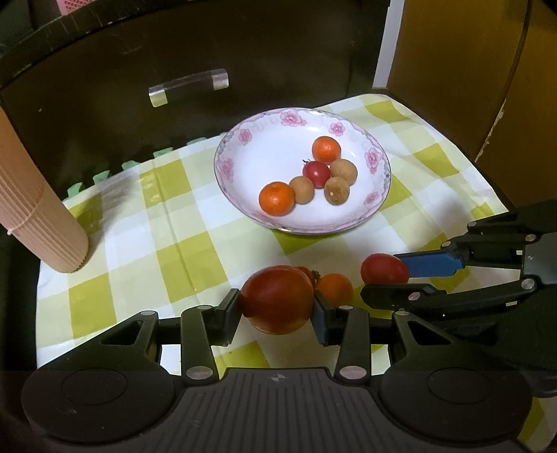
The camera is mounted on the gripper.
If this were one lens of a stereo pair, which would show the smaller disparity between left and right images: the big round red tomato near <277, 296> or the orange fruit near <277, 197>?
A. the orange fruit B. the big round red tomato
A
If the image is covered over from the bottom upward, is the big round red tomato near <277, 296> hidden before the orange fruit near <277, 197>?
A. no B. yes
B
